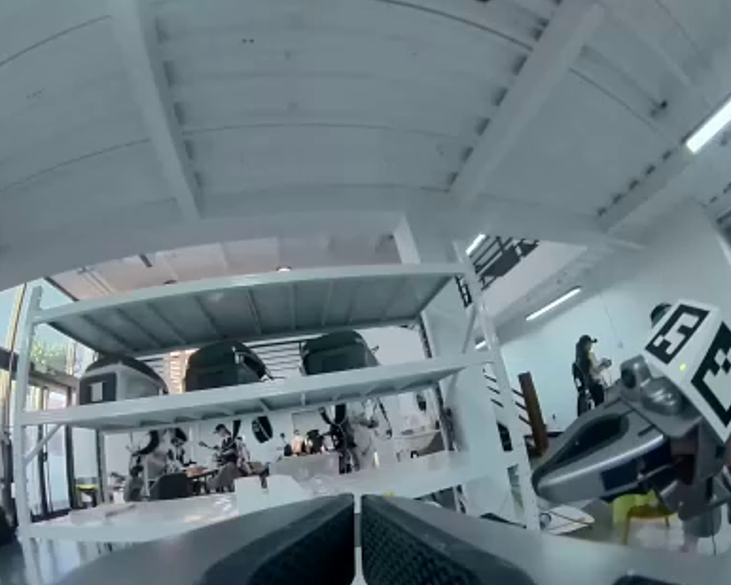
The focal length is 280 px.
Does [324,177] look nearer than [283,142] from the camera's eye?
No

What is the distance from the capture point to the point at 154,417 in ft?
3.541

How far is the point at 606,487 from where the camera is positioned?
15.0cm

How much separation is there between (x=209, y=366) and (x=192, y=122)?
54.36 inches

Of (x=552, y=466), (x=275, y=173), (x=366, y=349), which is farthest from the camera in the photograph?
(x=275, y=173)

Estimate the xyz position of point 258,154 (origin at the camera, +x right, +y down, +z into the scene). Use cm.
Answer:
(-66.6, -91.2, 176.4)

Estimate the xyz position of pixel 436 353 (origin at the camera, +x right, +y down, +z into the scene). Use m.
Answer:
(0.441, 0.362, 1.712)

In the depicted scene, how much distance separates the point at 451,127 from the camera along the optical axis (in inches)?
73.81

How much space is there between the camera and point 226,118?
149.0 centimetres

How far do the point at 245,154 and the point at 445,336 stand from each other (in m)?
1.707

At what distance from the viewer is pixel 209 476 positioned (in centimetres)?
300.0

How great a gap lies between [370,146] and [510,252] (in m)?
4.036

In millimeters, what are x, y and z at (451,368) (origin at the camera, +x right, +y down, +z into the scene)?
(344, 290, 1080)

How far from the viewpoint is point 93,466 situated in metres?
3.966

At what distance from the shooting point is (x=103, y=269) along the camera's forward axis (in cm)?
481.9

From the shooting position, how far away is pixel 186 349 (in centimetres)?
148.4

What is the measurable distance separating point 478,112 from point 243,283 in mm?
1827

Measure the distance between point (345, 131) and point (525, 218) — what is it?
1832mm

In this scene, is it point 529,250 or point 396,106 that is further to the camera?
point 529,250

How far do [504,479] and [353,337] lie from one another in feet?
3.784

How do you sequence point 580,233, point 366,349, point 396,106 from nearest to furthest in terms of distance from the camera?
point 366,349, point 396,106, point 580,233

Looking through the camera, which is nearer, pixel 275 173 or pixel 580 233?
pixel 275 173

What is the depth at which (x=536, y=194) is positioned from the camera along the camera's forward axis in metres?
2.546
